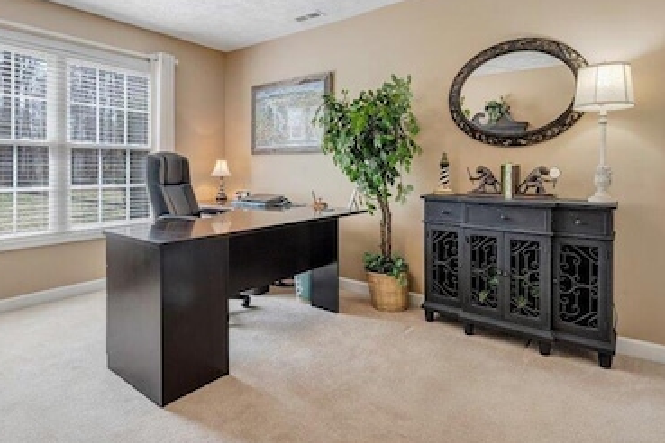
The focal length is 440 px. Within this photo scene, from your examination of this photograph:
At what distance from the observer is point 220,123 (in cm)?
504

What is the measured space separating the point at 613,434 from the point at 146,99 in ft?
14.2

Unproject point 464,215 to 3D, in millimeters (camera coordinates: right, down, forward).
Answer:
(879, -67, 3136)

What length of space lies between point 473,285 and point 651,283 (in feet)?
3.26

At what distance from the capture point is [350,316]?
353cm

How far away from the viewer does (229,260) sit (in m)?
2.69

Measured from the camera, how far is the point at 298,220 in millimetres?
2973

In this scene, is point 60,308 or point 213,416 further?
point 60,308

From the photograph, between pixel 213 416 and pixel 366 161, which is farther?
pixel 366 161

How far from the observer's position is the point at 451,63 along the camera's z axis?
11.4 feet

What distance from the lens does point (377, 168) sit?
136 inches

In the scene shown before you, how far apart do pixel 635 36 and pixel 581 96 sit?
0.53 m

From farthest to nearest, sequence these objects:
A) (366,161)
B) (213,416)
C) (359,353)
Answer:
1. (366,161)
2. (359,353)
3. (213,416)

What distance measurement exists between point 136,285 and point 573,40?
3102mm

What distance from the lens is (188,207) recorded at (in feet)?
11.5

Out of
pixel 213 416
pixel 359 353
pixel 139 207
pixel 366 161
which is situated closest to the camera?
pixel 213 416

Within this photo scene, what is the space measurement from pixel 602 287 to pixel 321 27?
3.18m

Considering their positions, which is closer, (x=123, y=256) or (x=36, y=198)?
(x=123, y=256)

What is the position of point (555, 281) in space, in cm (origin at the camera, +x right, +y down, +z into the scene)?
(132, 34, 286)

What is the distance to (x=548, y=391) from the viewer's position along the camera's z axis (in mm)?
2478

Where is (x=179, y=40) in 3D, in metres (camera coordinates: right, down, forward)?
(-1.67, -1.97, 4.44)

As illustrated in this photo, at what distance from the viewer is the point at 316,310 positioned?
363 cm

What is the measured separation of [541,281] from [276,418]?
1.79 m
